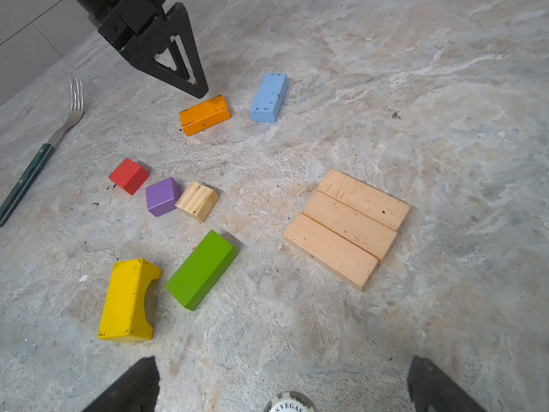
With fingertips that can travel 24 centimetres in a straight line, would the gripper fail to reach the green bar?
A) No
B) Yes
A)
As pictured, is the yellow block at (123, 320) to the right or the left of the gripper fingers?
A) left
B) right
A)
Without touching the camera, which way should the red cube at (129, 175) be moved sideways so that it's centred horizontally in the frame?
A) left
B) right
B)
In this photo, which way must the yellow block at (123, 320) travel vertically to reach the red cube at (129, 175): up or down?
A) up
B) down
A)
